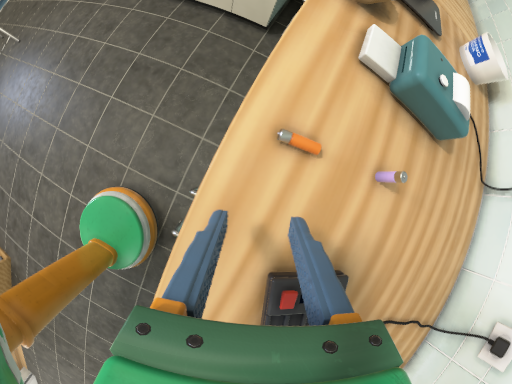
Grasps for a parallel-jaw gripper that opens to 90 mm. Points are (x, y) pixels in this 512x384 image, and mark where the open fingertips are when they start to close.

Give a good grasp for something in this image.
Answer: [[293, 157], [301, 128]]

